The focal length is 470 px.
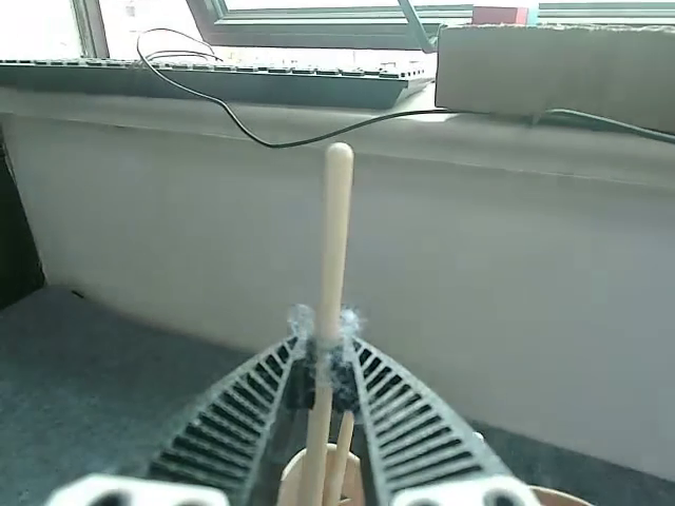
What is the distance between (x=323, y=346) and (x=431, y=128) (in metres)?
0.229

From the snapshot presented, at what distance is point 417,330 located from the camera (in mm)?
421

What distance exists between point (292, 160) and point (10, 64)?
28.1 cm

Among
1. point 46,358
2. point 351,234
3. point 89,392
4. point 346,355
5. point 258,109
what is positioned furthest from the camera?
point 46,358

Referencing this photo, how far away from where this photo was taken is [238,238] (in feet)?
1.525

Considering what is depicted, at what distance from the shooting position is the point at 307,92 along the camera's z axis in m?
0.348

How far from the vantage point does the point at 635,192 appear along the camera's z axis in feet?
0.983

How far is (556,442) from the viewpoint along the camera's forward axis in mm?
407

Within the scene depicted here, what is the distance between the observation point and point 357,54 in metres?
0.716

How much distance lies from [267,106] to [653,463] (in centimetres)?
41.1

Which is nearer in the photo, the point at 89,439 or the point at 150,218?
the point at 89,439

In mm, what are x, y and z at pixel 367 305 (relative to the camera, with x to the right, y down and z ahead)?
(16, 47, 432)

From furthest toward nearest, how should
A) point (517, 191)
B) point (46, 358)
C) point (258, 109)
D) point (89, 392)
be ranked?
1. point (46, 358)
2. point (89, 392)
3. point (258, 109)
4. point (517, 191)

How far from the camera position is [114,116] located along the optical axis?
0.431m

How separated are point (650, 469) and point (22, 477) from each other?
50.6 cm

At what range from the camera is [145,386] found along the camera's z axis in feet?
1.585

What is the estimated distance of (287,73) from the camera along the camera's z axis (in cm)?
34.9

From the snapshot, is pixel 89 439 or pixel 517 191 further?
pixel 89 439

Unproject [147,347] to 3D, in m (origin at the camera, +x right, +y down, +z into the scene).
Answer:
(-0.230, 0.107, 0.542)

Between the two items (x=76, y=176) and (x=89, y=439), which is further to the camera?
(x=76, y=176)

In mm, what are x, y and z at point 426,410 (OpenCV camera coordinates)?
(15, 32, 96)

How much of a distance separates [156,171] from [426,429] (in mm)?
447

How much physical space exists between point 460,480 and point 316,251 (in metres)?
0.356
